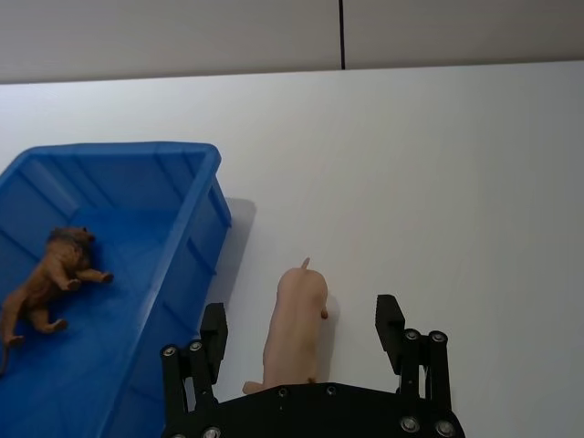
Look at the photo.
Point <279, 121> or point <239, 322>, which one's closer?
point <239, 322>
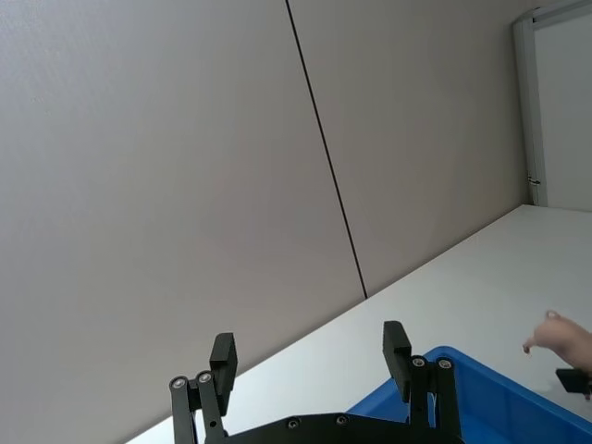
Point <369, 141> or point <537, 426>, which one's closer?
point <537, 426>
